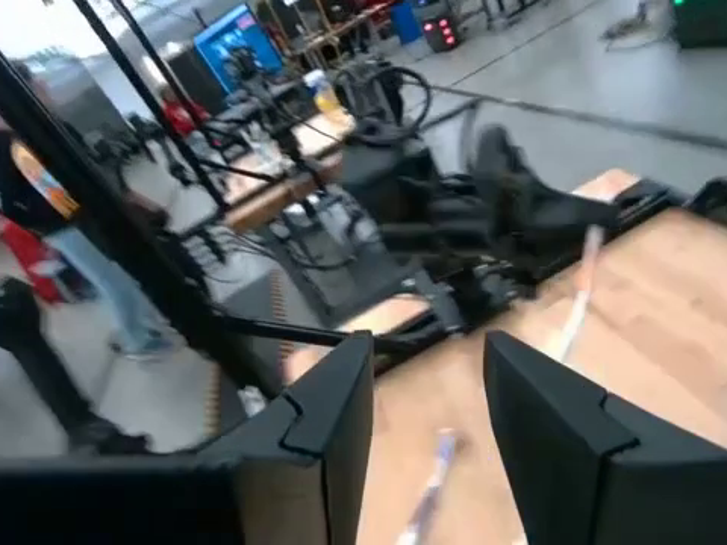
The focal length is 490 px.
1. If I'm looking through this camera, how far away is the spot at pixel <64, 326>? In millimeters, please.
4701
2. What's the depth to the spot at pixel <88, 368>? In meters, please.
3.701
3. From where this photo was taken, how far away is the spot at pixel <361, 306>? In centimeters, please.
219.7
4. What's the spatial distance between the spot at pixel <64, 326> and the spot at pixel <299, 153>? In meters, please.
3.791
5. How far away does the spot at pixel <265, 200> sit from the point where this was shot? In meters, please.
1.949
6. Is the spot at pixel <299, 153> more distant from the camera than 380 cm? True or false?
False
